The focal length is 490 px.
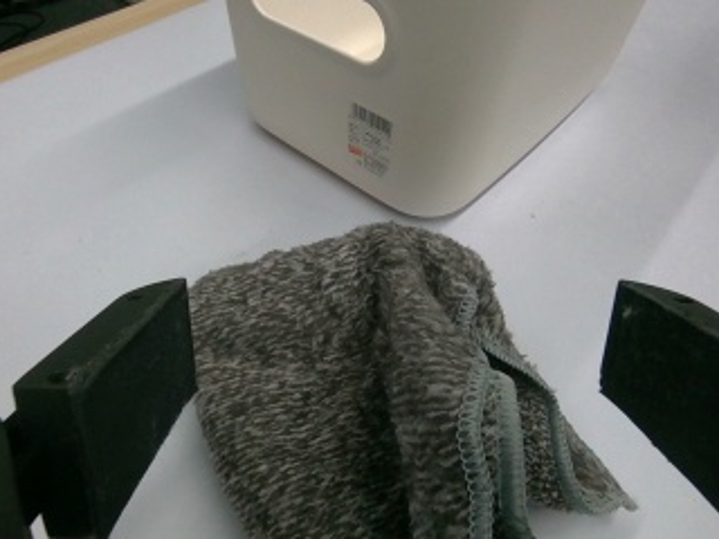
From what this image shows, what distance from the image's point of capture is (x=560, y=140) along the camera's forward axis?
33.5 centimetres

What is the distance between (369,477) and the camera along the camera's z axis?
0.517 feet

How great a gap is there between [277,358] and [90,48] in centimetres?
34.7

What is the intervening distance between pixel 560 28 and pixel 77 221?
0.892ft

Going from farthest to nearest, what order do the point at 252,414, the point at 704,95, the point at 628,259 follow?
the point at 704,95, the point at 628,259, the point at 252,414

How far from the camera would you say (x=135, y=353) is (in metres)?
0.075

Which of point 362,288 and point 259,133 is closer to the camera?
point 362,288

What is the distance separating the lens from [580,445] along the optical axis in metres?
0.188

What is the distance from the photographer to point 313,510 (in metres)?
0.151

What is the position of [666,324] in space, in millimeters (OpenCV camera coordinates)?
(53, 10, 84)

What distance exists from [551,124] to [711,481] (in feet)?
0.943

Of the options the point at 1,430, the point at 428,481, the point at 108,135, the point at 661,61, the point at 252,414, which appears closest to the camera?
the point at 1,430

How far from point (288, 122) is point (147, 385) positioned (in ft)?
0.775

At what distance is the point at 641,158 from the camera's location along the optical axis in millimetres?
325

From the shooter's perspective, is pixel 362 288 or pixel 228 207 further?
pixel 228 207

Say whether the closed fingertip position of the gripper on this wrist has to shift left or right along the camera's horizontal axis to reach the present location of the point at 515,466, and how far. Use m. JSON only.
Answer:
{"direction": "right", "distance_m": 0.026}

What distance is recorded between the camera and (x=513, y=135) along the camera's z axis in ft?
0.903

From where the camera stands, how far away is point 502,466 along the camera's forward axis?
111 millimetres

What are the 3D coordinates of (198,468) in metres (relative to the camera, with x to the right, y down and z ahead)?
(-0.062, 0.077, 0.188)

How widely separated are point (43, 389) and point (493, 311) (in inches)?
6.13

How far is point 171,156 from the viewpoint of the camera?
0.307 metres

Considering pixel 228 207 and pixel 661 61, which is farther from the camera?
pixel 661 61

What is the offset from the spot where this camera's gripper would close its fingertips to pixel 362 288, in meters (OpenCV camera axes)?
(-0.007, 0.000, 0.070)

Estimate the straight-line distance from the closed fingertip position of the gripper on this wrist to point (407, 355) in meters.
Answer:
0.024

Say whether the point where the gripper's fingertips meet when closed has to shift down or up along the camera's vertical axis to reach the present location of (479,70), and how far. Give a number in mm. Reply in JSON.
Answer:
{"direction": "up", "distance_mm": 91}

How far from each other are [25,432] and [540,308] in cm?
22.6

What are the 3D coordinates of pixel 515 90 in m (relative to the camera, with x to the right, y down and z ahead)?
(0.076, -0.087, 0.239)
